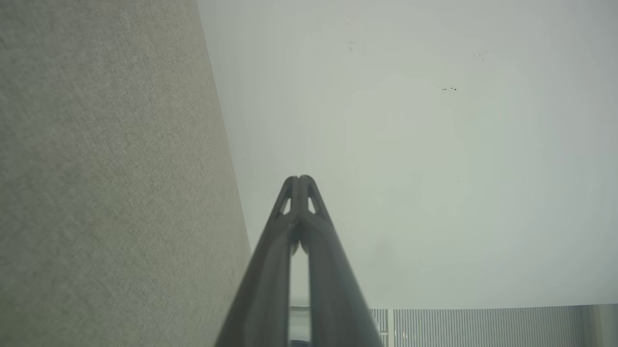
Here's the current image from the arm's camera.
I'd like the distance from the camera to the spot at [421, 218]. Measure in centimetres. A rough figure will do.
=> 78 cm
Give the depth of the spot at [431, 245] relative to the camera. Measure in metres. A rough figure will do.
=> 0.83 m
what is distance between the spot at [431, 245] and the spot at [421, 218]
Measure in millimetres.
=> 135 mm
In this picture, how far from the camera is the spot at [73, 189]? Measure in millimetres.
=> 129 mm
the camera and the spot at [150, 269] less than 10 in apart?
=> yes
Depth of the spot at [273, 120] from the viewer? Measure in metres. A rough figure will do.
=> 0.62 m
